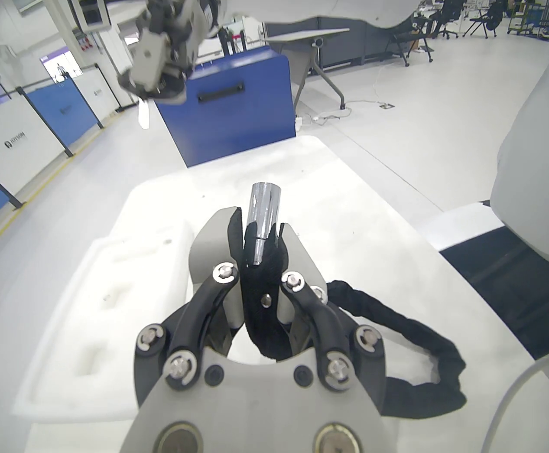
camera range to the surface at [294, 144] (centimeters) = 63
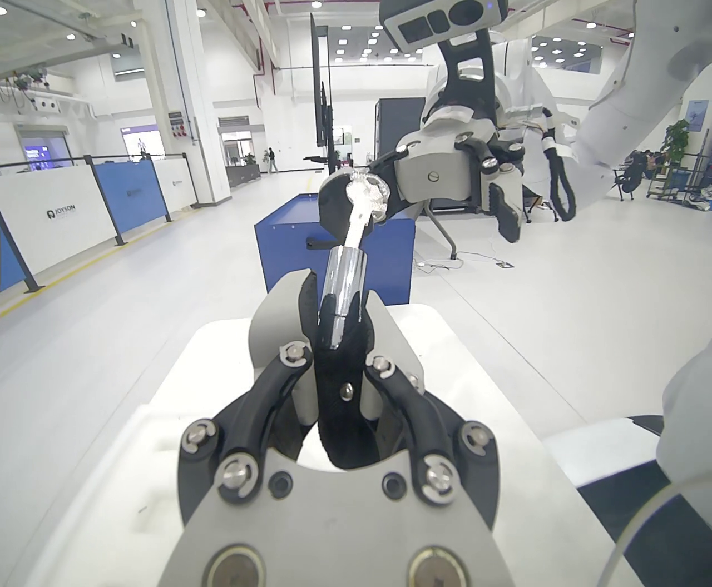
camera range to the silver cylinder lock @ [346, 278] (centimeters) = 13
